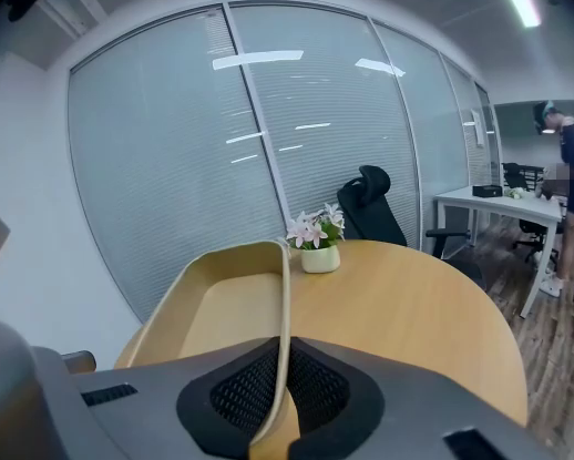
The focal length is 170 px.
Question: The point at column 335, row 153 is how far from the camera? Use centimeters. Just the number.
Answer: 87.5

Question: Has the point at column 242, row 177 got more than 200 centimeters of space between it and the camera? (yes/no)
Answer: No

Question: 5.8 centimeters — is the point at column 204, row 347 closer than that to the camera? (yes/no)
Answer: No

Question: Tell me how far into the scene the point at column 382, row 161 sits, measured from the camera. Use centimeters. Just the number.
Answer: 95.8

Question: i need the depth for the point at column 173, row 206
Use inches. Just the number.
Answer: 28.4

